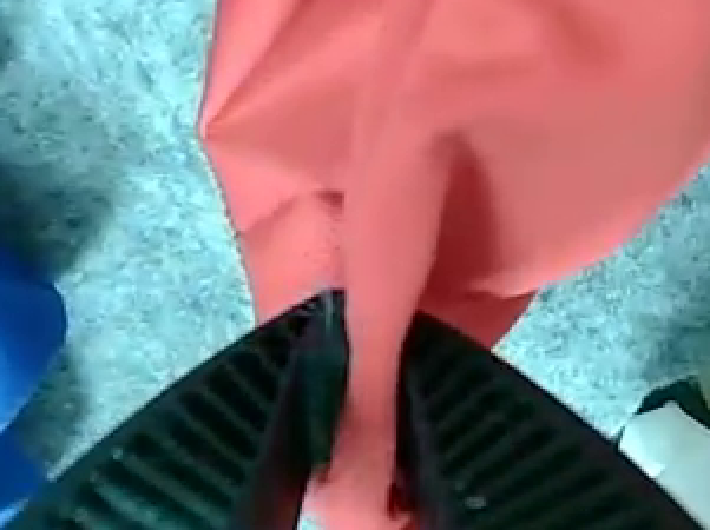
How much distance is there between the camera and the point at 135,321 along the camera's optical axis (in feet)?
0.684

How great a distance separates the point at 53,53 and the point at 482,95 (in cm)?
7.5

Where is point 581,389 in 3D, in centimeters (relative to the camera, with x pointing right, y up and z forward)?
(4.4, -2.4, 20.9)

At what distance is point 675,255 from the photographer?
0.634 feet

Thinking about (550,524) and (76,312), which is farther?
(76,312)

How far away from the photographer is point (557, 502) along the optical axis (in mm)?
96

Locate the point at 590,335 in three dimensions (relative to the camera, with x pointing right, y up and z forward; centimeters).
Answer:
(4.5, -1.3, 20.3)

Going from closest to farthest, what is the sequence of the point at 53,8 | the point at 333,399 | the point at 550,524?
1. the point at 550,524
2. the point at 333,399
3. the point at 53,8

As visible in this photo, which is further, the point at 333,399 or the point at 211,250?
the point at 211,250

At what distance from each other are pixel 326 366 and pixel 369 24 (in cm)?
5.6

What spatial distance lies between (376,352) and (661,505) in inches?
1.53

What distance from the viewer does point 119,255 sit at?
20.1 centimetres

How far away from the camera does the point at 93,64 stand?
18.0 cm

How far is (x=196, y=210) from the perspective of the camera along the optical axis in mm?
195

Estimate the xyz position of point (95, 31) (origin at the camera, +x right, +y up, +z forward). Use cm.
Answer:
(-4.3, 3.8, 17.6)

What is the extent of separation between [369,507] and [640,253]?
87 millimetres

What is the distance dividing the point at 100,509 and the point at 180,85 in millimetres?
99

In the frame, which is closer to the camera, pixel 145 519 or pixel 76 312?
pixel 145 519

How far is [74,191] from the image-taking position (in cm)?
19.3

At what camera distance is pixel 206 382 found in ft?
0.373

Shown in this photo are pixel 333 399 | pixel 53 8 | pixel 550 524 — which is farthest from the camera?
pixel 53 8

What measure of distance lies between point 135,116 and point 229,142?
0.031 meters

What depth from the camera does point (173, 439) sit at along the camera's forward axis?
0.347 feet
